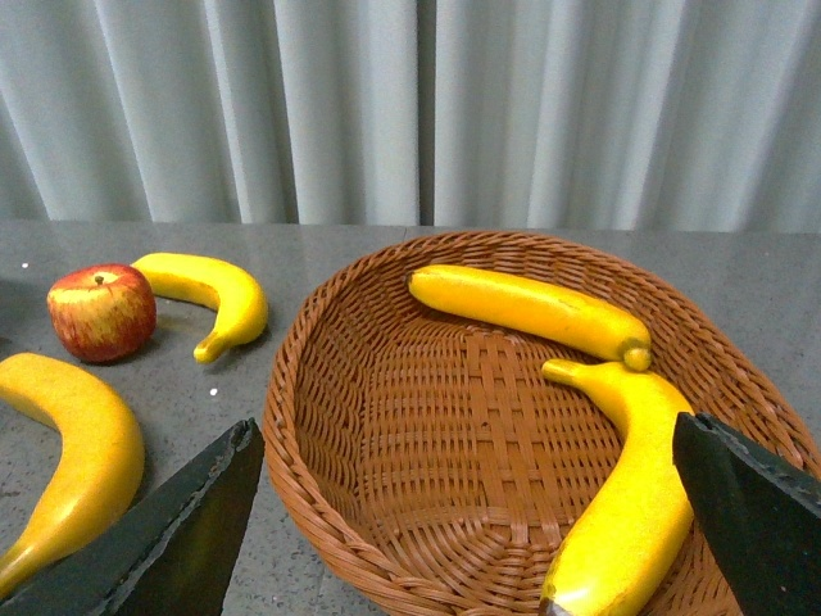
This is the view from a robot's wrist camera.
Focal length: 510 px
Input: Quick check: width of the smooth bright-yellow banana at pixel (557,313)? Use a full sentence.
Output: The true width of the smooth bright-yellow banana at pixel (557,313) is 3.7 centimeters.
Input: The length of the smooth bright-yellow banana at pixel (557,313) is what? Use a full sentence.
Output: End to end, the smooth bright-yellow banana at pixel (557,313) spans about 17.9 centimeters.
